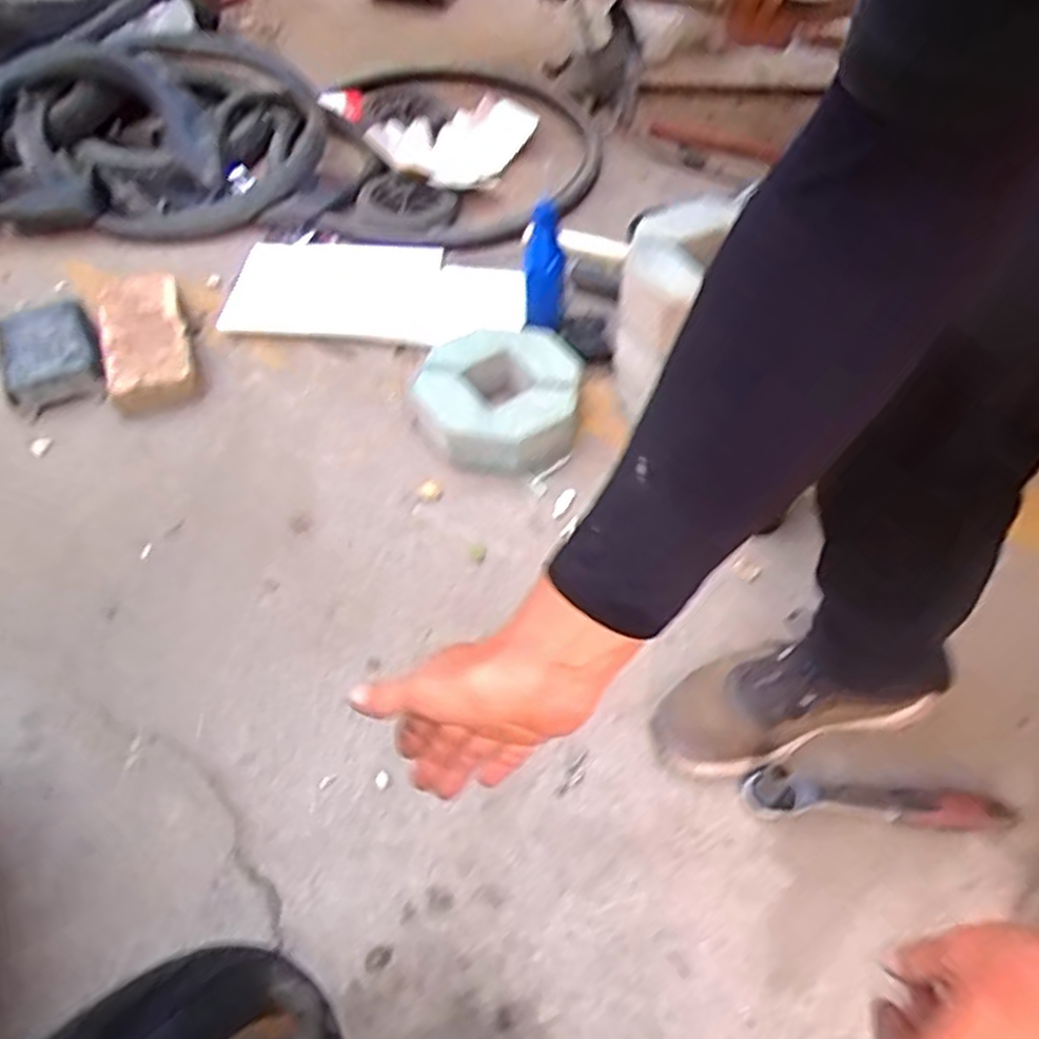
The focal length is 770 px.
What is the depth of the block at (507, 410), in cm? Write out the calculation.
Edges: (410, 401), (579, 401)
Real span ≈ 21.5 cm
Span in pixels = 579 - 410 = 169 px
Depth = focal length × real span / span in pixels = 770 × 21.5 / 169 = 98.0 cm
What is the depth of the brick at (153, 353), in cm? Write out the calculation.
Edges: (133, 275), (157, 411)
Real span ≈ 18.6 cm
Span in pixels = √((157 - 133)² + (411 - 275)²) = 138 px
Depth = focal length × real span / span in pixels = 770 × 18.6 / 138 = 103.8 cm
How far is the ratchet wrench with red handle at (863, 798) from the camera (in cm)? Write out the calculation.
Edges: (739, 790), (1011, 807)
Real span ≈ 24.8 cm
Span in pixels = √((1011 - 739)² + (807 - 790)²) = 273 px
Depth = focal length × real span / span in pixels = 770 × 24.8 / 273 = 69.9 cm
